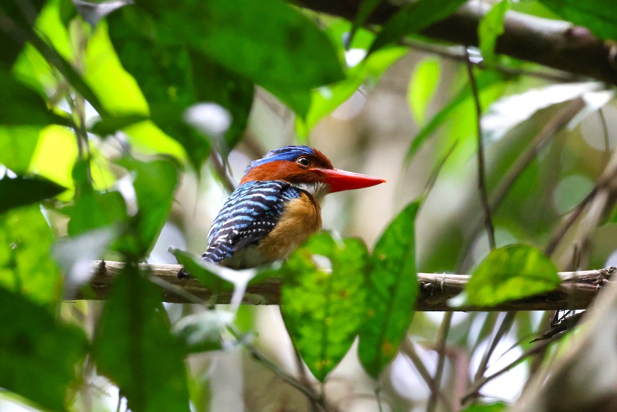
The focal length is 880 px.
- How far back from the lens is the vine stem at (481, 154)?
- About 57.5cm from the camera.
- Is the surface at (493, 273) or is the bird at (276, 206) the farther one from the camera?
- That's the bird at (276, 206).
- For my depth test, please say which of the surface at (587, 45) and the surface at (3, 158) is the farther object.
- That would be the surface at (587, 45).
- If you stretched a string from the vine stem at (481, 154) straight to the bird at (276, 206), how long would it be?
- Close to 18.7cm.
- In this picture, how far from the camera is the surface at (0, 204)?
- 36.8cm, roughly.
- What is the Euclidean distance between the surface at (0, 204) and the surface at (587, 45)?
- That's roughly 41.0cm.
